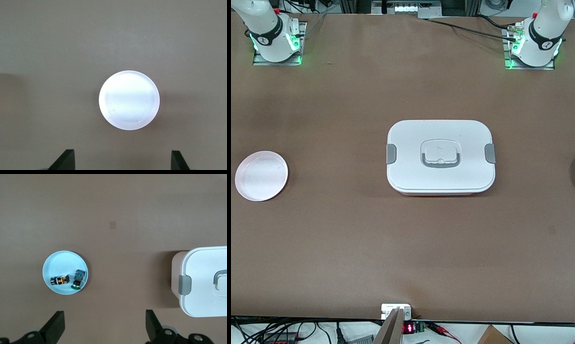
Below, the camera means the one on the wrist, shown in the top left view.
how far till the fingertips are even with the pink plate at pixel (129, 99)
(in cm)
Looks like 35.7 cm.
